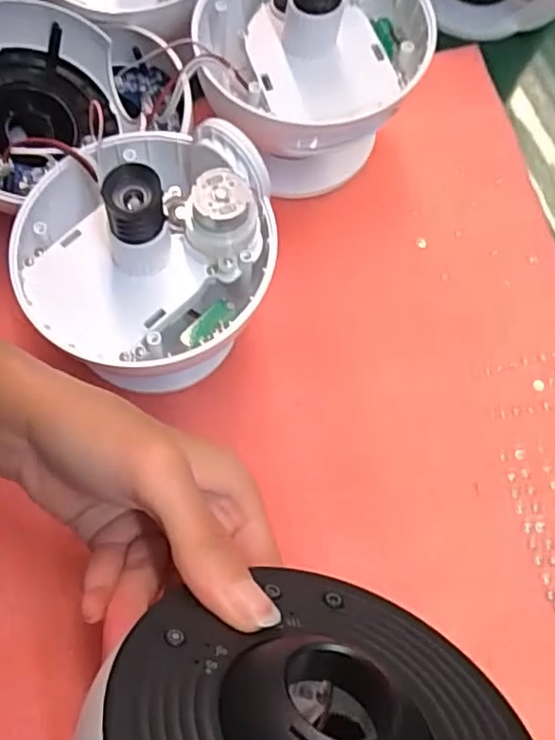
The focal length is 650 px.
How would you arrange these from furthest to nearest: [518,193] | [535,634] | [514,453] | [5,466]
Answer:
[518,193] > [514,453] > [535,634] > [5,466]

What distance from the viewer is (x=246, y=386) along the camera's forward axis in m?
0.34

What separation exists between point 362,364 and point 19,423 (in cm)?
19.6

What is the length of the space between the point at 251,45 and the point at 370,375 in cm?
18.0

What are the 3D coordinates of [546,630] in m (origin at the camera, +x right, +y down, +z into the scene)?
(0.120, 0.122, 0.321)

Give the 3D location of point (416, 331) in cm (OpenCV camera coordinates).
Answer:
(7.0, -1.9, 36.9)

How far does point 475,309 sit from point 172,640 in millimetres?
271

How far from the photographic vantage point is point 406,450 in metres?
0.35

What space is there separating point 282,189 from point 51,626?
271 millimetres

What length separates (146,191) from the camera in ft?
0.84

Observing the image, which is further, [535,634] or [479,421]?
[479,421]

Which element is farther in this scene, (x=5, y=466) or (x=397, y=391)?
(x=397, y=391)

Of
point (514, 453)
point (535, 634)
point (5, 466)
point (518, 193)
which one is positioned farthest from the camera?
point (518, 193)

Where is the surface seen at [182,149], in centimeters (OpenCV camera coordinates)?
(-4.7, -10.3, 30.6)

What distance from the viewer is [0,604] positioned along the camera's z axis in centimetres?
28.7

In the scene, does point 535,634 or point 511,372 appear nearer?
point 535,634

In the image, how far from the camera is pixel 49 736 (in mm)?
272

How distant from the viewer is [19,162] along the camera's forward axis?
0.33 m

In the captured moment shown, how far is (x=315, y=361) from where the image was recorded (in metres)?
0.35

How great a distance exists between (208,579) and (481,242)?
28.3 cm

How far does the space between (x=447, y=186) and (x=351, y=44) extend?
0.10 metres

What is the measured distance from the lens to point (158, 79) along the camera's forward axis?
37.2 cm

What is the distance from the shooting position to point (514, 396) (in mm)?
365
